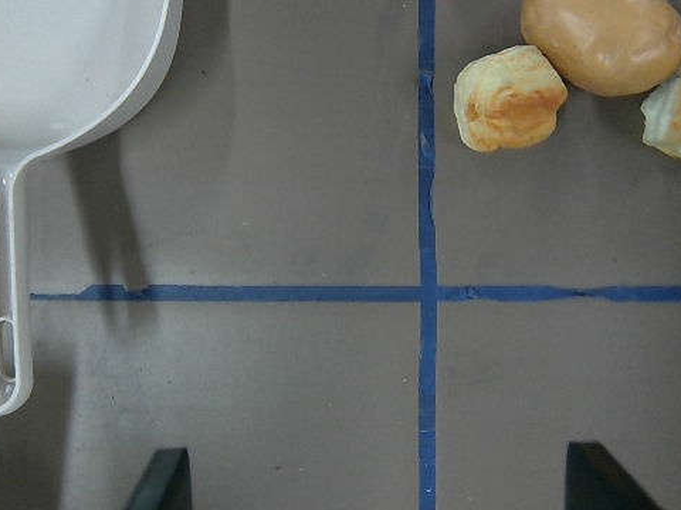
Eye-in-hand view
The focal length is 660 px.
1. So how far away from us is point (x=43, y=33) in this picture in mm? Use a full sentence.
Relative to the camera, point (x=43, y=33) sits at a depth of 403 millimetres.
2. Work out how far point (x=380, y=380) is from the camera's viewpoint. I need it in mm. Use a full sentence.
The estimated depth of point (x=380, y=380) from the camera is 411 millimetres.
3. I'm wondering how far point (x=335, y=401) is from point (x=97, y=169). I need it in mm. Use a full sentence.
distance from point (x=97, y=169) to point (x=335, y=401) is roughly 208 millimetres
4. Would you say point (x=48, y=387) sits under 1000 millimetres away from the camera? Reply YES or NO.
YES
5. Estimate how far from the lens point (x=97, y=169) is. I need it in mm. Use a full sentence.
The estimated depth of point (x=97, y=169) from the camera is 408 millimetres.
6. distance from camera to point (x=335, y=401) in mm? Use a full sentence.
From the lens, point (x=335, y=401) is about 413 millimetres away.
